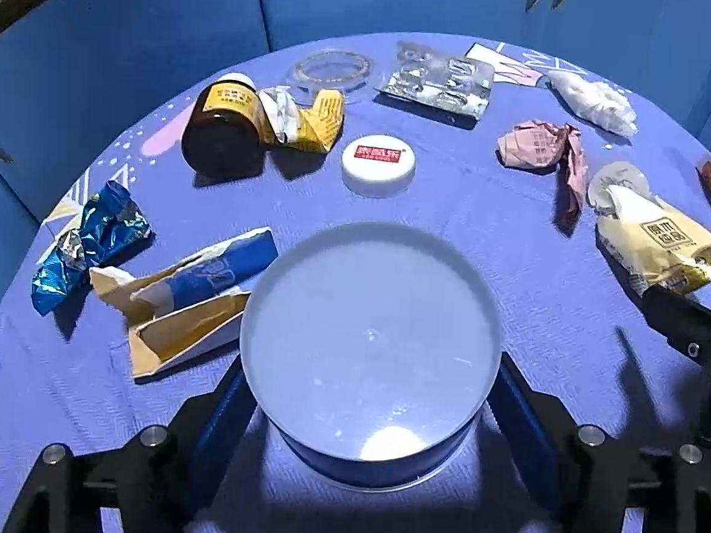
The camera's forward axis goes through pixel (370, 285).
1. Using a camera-centered coordinate system with x right, y up, z backward, where is the brown bottle, in cm?
(-7.3, 7.3, -17.4)
2. Give me the signed offset of the white lid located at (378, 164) from the camera along each of the axes x right, y up, z backward, in cm.
(0.3, 5.4, -18.9)
3. Tell me the x, y and z of the blue foil wrapper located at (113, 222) as seen from the camera, in cm, with x right, y up, z backward.
(-13.8, 2.5, -16.7)
